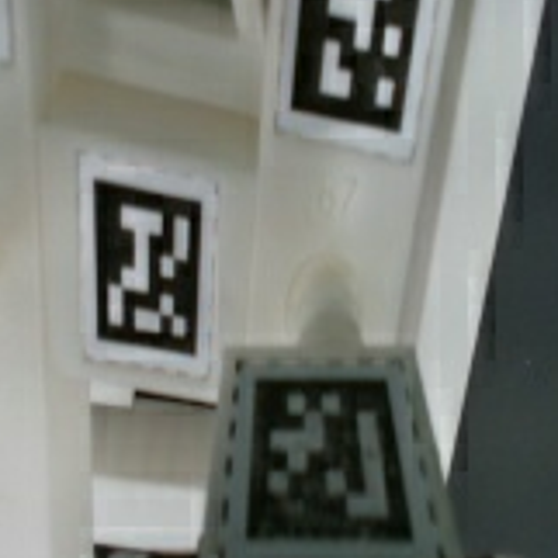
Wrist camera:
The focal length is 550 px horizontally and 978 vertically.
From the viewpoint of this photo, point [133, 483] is 8.4 inches away.
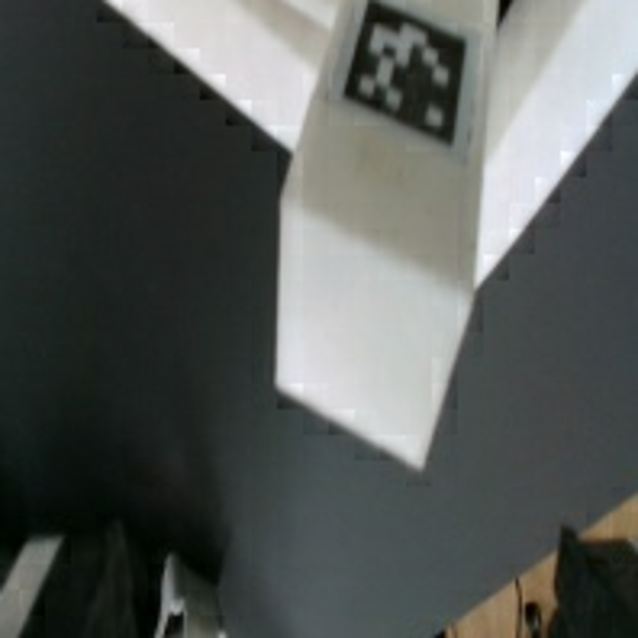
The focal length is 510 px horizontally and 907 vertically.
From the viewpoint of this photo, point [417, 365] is 3.4 inches away.
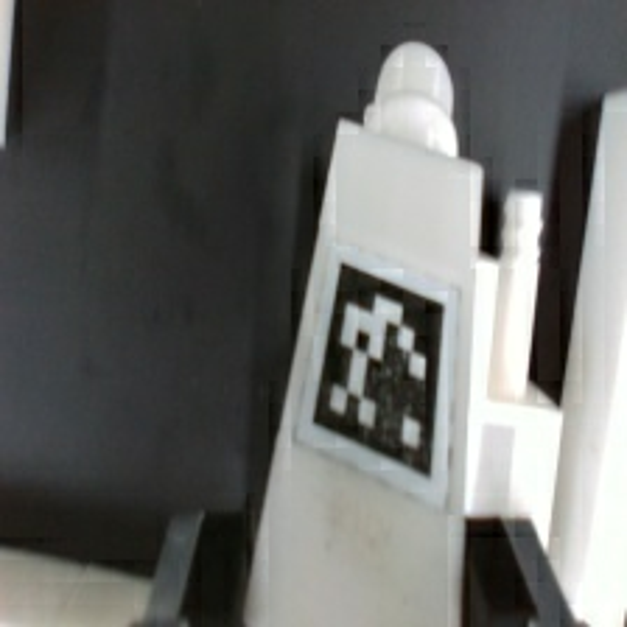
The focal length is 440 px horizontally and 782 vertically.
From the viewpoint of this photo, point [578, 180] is 7.6 inches away.
